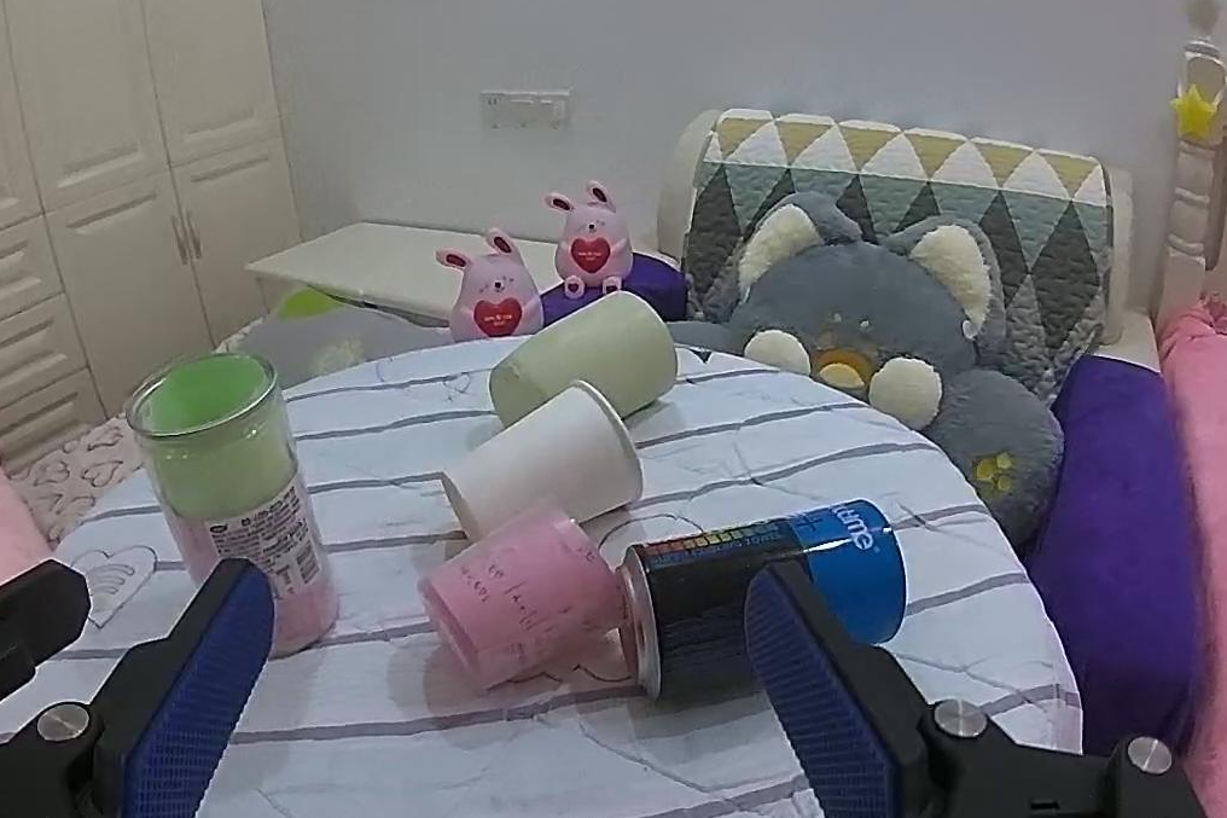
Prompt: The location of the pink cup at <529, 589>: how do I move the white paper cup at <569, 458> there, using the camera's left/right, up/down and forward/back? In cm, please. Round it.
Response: 2 centimetres to the left, 4 centimetres down, 8 centimetres back

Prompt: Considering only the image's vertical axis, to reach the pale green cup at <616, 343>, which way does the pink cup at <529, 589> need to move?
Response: up

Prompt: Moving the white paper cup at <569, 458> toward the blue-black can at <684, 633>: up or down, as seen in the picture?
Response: down

